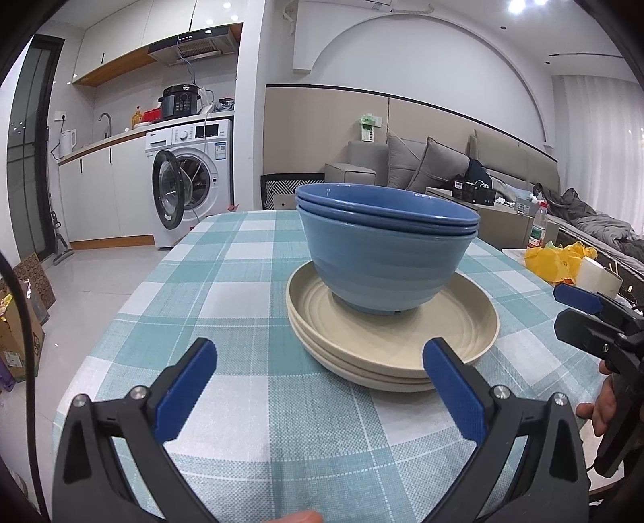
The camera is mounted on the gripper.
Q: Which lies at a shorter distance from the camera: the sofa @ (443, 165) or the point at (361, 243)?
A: Closer: the point at (361, 243)
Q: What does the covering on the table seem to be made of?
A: Woven fabric
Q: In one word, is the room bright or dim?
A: Bright
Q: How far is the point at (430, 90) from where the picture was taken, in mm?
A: Its depth is about 1688 mm.
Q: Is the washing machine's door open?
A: Yes, the washing machine's round door is swung open.
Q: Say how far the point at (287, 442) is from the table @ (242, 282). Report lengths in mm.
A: They're about 215 mm apart.
